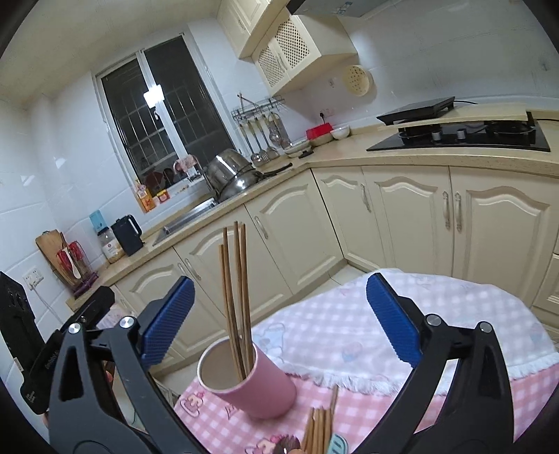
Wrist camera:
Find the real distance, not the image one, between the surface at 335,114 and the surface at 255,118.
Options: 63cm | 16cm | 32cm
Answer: 63cm
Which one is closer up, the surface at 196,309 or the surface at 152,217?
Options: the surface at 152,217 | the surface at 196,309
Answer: the surface at 196,309
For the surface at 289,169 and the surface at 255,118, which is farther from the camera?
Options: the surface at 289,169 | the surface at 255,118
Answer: the surface at 255,118
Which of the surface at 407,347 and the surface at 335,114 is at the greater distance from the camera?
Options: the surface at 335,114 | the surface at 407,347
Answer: the surface at 335,114
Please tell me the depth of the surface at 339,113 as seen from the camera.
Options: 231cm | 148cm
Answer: 148cm
